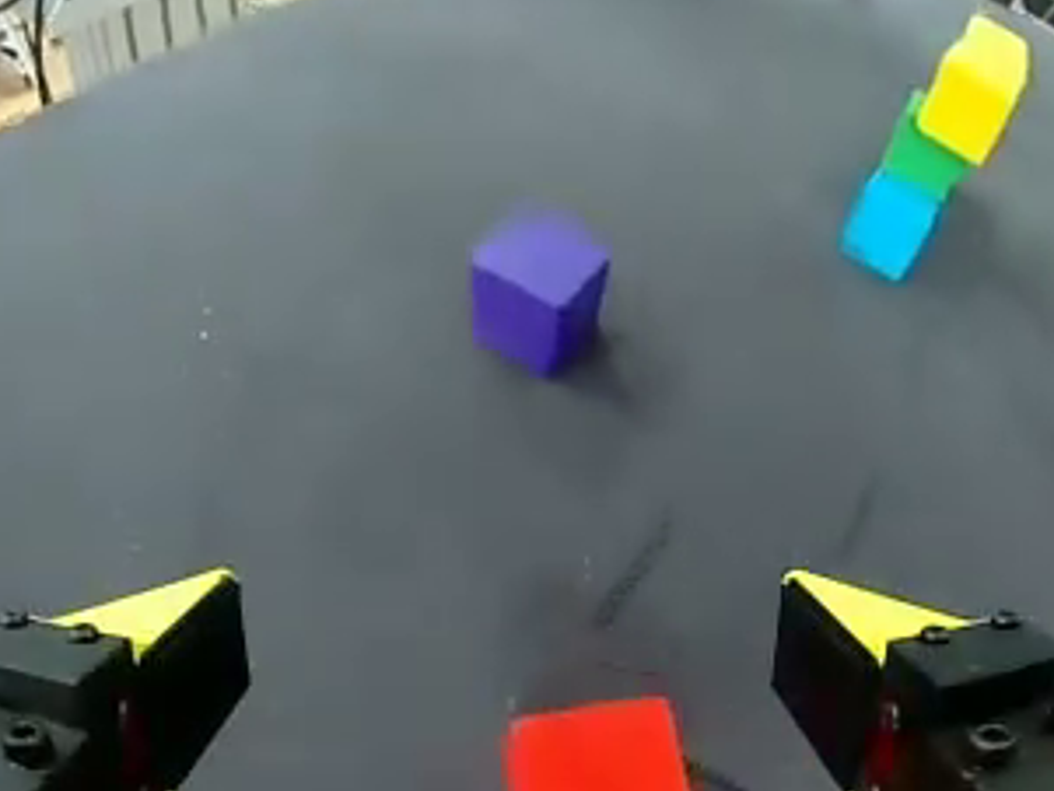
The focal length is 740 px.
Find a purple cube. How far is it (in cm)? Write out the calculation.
Location: (541, 271)
Opposite edges: (541, 215), (541, 372)
Span in the image = 372 − 215 = 157 px
Real span ≈ 4.6 cm
Distance = focal length × real span / span in the image = 740 × 4.6 / 157 = 21.7 cm
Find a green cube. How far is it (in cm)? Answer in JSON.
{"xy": [915, 159], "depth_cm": 25.6}
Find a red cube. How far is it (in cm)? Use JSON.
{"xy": [597, 771], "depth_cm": 11.4}
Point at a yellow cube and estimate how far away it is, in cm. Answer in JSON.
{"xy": [971, 103], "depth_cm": 22.3}
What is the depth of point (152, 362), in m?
0.202
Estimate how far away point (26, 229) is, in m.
0.236
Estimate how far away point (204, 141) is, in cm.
28.3
